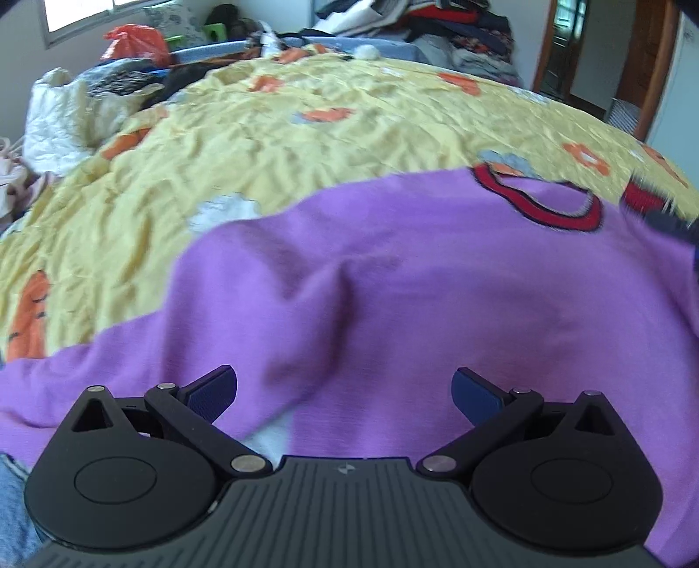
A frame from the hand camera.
**Question:** Range to the yellow flowered bedsheet at (306, 131) in centimetres? Reply in plain English.
**Answer:** Its depth is about 37.0 centimeters.

**Question:** Need to know the nearer one: the spot at pixel (223, 81) or the spot at pixel (217, 387). Reply in plain English.
**Answer:** The spot at pixel (217, 387) sits closer.

**Question:** What's the range from the camera to the spot at pixel (341, 42) in centimetres? Reply in plain English.
**Answer:** I'd say 82.2 centimeters.

**Question:** does the spot at pixel (333, 64) sit further than 35 centimeters away from the lens
Reply YES or NO.
**Answer:** YES

**Question:** The spot at pixel (106, 308): how much farther than the spot at pixel (294, 542) in centimetres? Reply in plain English.
**Answer:** Around 17.0 centimeters deeper.

**Question:** What's the depth of the spot at pixel (160, 63) in this frame in centimetres? Reply in plain English.
**Answer:** The depth is 89.6 centimeters.

**Question:** distance the spot at pixel (333, 64) and the yellow flowered bedsheet at (306, 131)
Use centimetres. Reply in plain English.
**Answer:** It comes to 39.4 centimeters.

